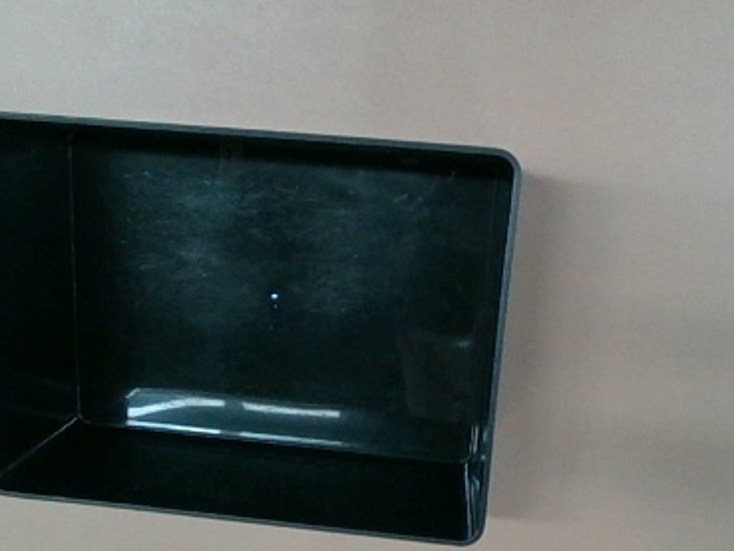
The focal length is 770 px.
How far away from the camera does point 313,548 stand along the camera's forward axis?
1.916ft

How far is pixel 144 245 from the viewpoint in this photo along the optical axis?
0.565m

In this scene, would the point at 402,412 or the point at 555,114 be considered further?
the point at 402,412

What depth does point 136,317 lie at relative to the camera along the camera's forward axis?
22.65 inches

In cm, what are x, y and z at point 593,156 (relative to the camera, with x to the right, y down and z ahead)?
(15.1, -8.0, 50.7)

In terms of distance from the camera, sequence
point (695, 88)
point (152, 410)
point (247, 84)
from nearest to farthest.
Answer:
point (695, 88) < point (247, 84) < point (152, 410)

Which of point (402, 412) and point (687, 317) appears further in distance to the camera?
point (402, 412)

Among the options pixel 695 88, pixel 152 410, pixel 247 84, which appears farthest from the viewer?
pixel 152 410

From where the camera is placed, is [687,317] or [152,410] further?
[152,410]

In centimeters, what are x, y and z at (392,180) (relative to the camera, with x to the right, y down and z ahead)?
(1.8, -6.5, 52.8)

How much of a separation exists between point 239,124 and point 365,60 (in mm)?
96

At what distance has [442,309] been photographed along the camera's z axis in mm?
538

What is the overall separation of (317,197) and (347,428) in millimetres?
169

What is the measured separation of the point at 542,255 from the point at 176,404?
0.290m

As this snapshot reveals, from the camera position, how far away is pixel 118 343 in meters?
0.581

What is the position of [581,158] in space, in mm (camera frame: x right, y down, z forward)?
(144, -78, 508)

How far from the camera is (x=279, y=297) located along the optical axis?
556 mm

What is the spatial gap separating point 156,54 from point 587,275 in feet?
1.086

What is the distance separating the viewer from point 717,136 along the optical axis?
19.38 inches

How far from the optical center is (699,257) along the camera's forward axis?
1.660 ft

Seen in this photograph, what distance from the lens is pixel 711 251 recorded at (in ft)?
1.654

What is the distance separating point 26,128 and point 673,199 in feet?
1.391

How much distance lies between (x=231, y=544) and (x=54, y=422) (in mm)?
159
